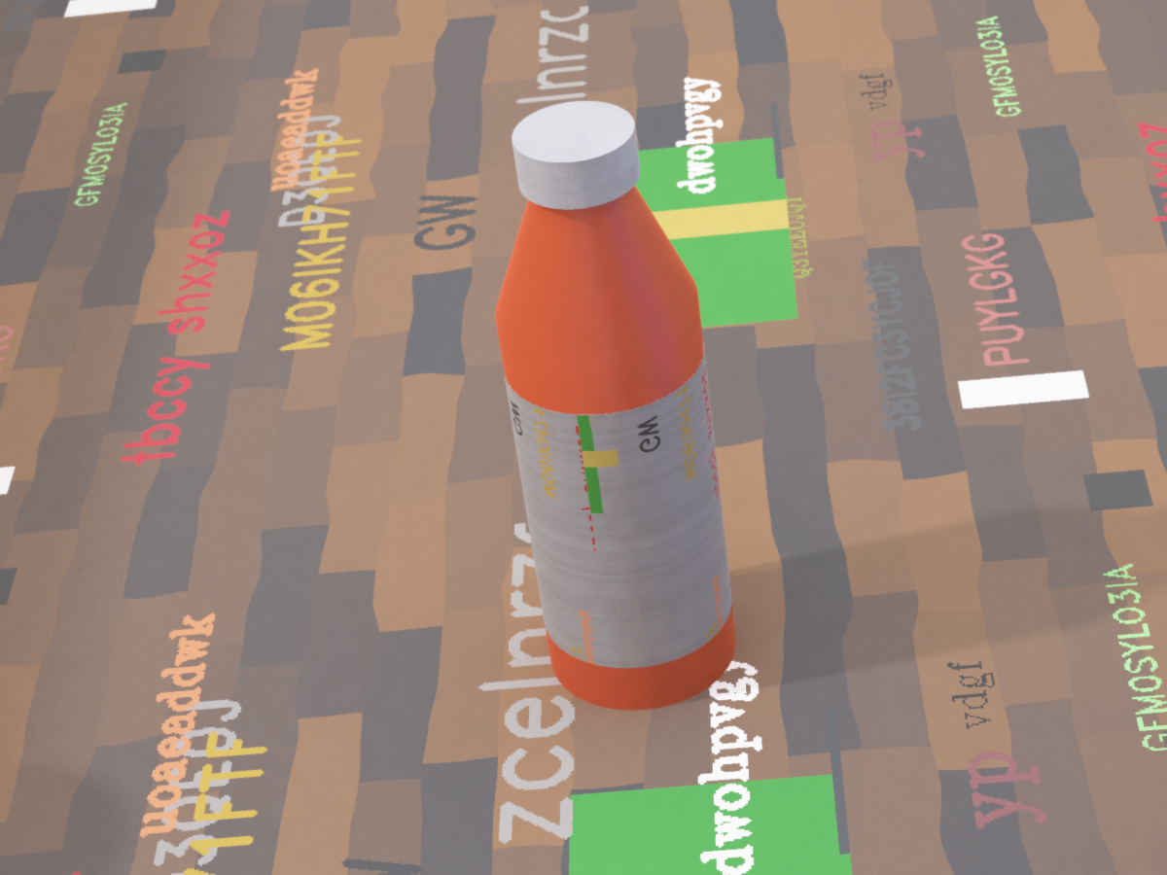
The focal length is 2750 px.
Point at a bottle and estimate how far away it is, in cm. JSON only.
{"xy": [612, 421], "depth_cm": 68.4}
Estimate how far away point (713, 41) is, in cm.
104.9
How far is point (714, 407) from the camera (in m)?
0.851
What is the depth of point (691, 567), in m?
0.719
